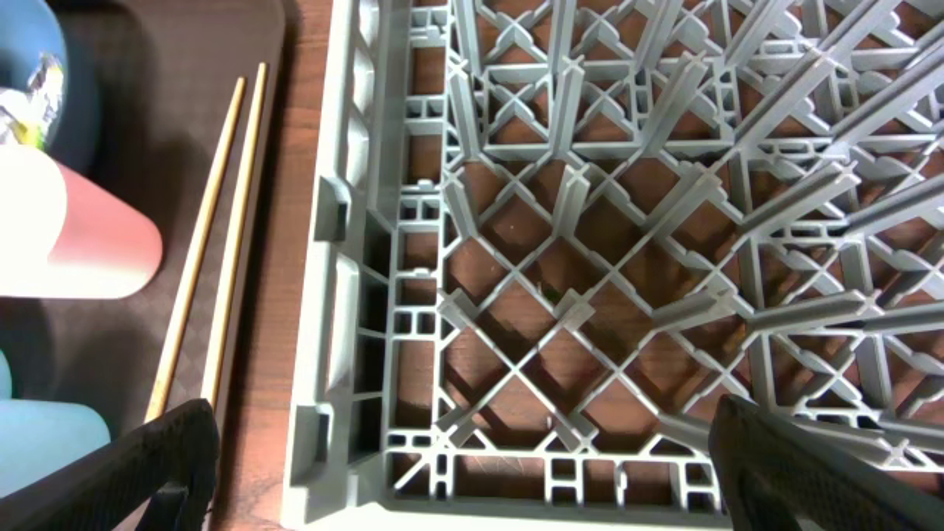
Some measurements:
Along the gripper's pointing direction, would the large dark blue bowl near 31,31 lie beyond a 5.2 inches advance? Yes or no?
Yes
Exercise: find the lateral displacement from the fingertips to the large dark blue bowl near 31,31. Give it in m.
Around 0.314 meters to the left.
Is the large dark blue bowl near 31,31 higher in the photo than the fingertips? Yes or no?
Yes.
